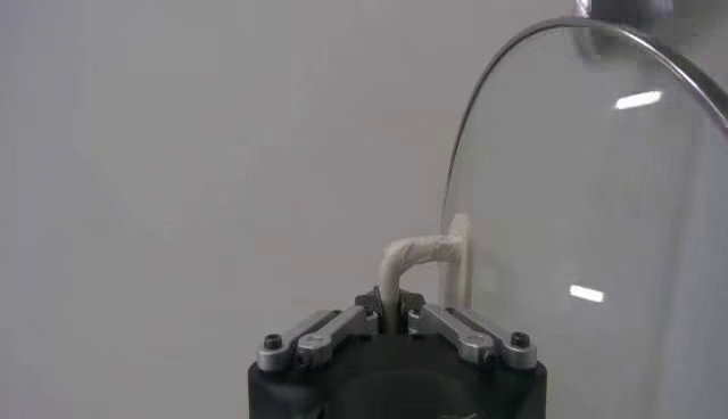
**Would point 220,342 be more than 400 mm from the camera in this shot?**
Yep

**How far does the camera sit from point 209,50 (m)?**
Around 0.614 m

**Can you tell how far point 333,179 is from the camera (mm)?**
Around 582 mm

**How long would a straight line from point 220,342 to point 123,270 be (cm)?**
Around 20.7 cm

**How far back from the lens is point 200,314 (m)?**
Around 0.611 m

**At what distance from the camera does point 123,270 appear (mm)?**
Around 627 mm

